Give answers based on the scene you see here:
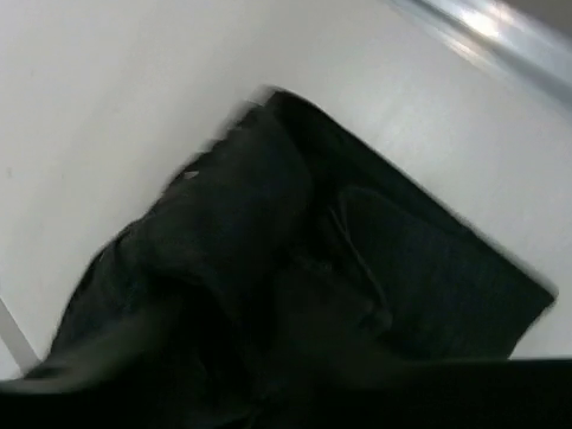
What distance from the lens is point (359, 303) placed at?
24.8 centimetres

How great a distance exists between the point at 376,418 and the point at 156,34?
0.325 m

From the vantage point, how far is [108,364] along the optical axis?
0.078 m

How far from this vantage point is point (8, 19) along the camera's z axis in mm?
370

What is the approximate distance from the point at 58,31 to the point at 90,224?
0.504 ft

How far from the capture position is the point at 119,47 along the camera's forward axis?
0.334 m

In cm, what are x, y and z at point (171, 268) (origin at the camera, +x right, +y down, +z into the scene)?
(-3.3, 1.5, 13.0)

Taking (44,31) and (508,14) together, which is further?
(44,31)

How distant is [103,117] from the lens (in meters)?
0.339

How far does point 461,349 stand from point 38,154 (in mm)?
331

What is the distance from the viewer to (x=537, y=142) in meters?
0.250

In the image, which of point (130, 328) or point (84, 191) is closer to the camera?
point (130, 328)

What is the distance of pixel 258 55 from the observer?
11.77 inches

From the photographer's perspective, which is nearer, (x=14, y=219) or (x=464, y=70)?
(x=464, y=70)

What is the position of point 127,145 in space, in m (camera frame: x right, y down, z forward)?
(-0.115, -0.050, 0.332)

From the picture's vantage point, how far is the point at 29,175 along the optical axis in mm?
364

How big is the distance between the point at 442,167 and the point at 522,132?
4.3 centimetres

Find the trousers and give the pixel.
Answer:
[264, 229]
